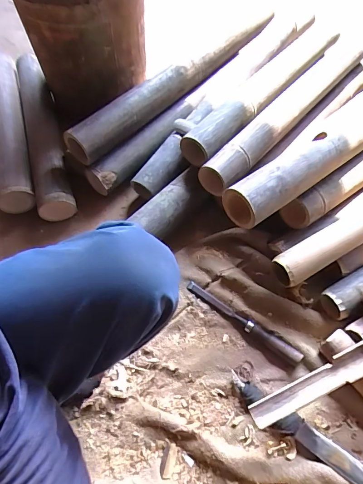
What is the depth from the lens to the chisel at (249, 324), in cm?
61.6
